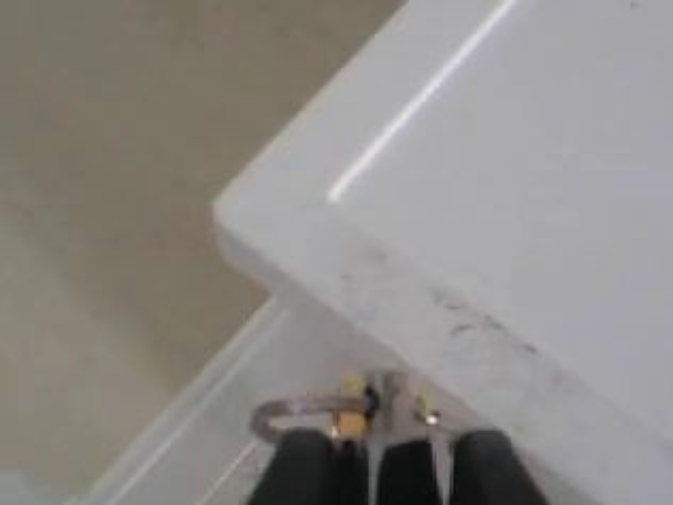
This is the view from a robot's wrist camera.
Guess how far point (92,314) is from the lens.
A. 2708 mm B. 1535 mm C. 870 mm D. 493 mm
D
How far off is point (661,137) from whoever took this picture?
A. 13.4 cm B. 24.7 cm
B
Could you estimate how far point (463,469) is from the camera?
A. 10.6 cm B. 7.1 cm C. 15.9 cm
A
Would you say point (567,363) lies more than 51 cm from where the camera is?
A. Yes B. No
B
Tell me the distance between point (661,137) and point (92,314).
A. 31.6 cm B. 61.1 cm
A
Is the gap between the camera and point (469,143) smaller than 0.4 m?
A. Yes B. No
A
